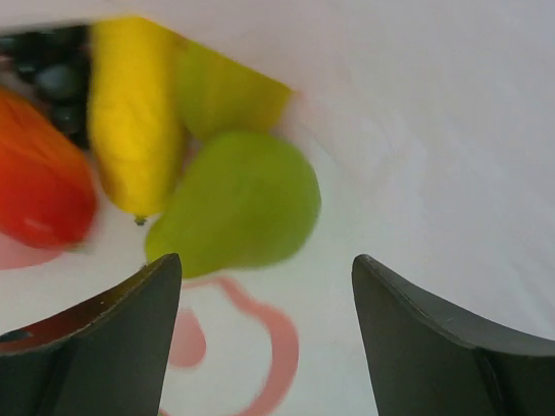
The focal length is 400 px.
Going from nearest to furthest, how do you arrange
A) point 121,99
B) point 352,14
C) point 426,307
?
point 426,307 < point 121,99 < point 352,14

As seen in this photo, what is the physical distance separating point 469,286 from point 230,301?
0.188 metres

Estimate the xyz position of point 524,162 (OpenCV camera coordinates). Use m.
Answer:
(0.189, -0.035, 0.308)

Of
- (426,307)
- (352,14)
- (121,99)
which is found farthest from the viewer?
(352,14)

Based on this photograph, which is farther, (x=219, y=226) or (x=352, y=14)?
(x=352, y=14)

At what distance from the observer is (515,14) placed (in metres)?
0.290

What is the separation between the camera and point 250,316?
277 millimetres

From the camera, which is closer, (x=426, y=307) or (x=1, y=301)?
(x=426, y=307)

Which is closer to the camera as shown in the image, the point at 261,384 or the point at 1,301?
the point at 1,301

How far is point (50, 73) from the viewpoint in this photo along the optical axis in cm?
22.5

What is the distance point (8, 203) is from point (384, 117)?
23.1 cm

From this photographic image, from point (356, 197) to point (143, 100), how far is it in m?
0.154

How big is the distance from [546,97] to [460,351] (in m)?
0.314

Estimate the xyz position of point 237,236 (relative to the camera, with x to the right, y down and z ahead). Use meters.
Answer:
(-0.022, 0.015, 0.212)

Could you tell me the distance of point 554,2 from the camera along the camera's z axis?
296mm

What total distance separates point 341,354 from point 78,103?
247 mm

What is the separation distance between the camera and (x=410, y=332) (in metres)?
0.089

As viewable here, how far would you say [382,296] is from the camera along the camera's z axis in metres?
0.111

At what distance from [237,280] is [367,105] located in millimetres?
149

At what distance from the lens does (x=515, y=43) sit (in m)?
0.293

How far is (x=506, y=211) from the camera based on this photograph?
311 millimetres

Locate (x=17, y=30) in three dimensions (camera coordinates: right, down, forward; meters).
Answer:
(-0.148, -0.101, 0.220)

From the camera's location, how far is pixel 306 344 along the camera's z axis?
290 mm
